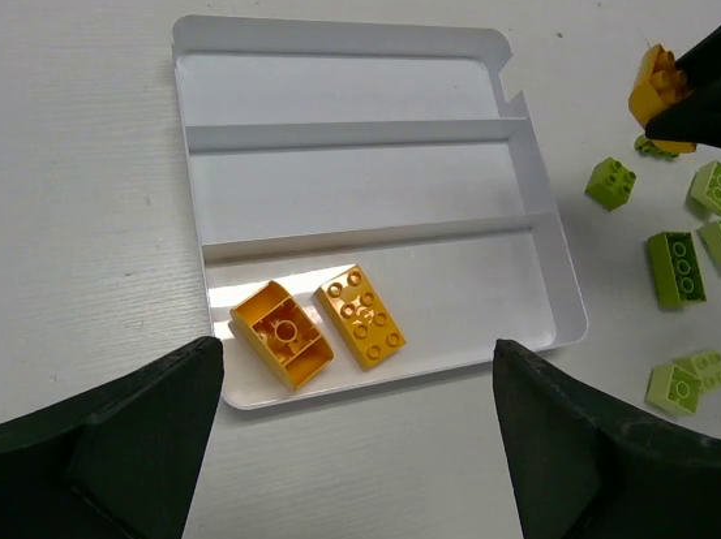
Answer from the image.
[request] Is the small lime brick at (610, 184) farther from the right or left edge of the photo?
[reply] Left.
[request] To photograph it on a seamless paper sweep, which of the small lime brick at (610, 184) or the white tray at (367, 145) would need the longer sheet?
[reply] The white tray.
